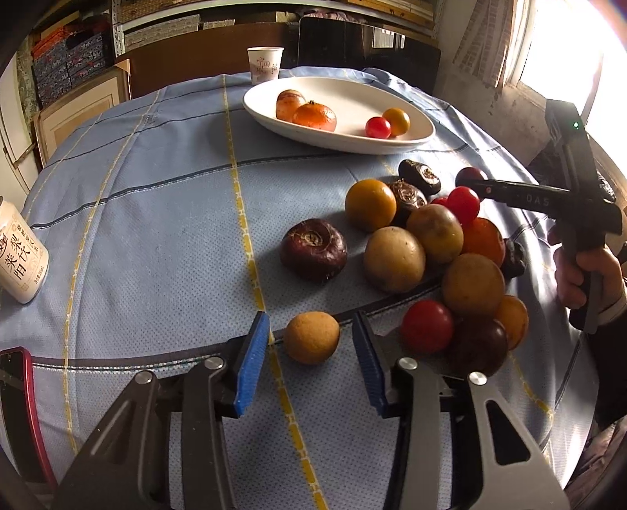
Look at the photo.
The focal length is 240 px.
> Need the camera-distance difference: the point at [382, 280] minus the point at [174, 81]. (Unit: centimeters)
-66.6 cm
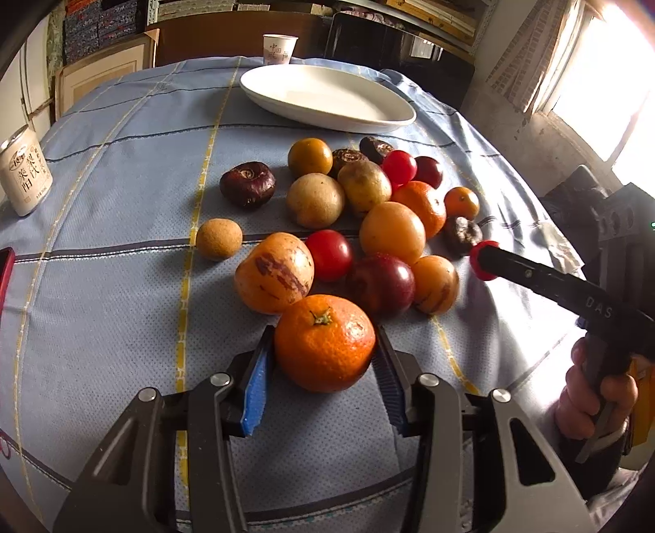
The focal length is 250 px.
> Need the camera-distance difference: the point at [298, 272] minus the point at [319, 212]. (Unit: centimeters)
-4.8 cm
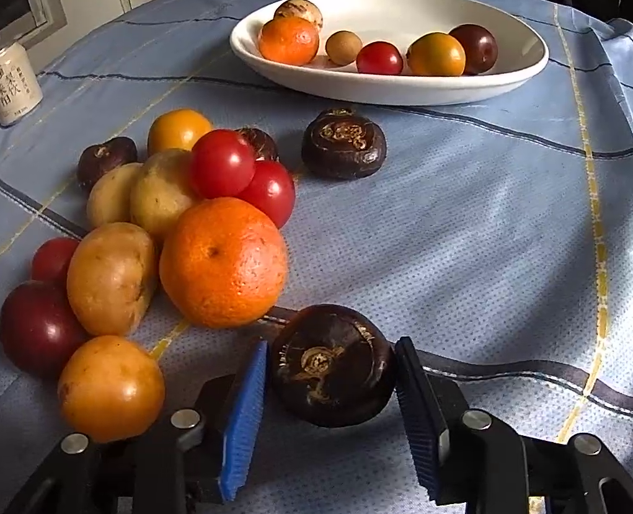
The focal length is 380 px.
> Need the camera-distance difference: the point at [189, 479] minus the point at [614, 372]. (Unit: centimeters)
-4.2 cm
